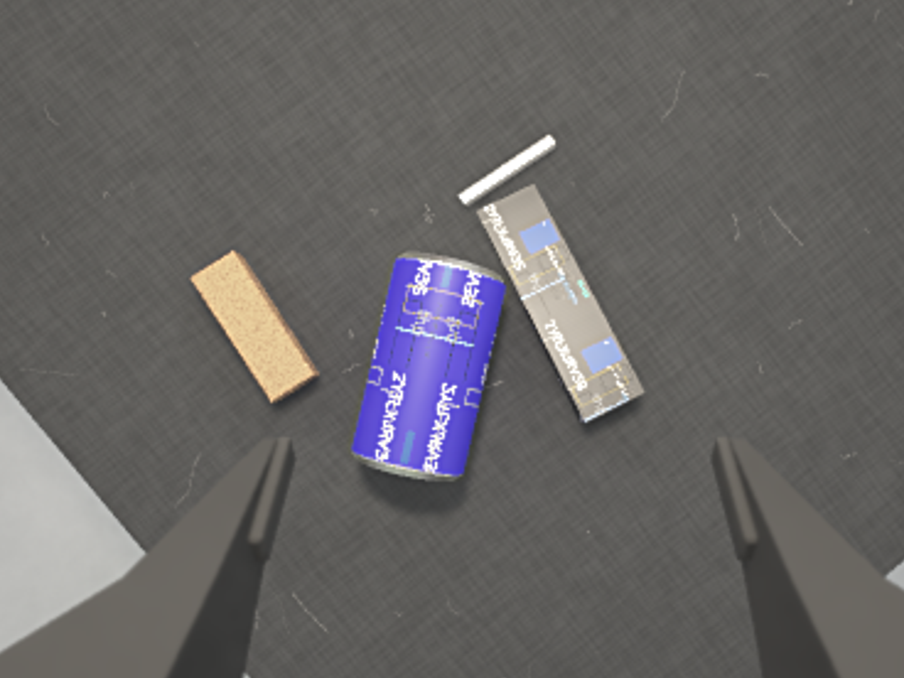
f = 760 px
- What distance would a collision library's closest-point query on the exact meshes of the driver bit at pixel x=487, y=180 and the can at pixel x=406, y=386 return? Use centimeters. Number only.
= 4.2
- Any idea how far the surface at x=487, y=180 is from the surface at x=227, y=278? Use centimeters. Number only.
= 16.8
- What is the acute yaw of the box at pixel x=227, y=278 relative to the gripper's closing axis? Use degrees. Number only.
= 57
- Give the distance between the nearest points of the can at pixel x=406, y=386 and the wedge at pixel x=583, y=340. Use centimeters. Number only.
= 1.3
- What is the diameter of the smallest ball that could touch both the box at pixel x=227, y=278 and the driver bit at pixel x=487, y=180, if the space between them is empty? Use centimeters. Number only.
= 13.3
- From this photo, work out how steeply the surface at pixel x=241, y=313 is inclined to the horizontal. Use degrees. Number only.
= 0
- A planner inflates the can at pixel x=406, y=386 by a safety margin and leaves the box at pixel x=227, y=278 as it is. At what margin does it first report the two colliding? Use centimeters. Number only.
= 3.5
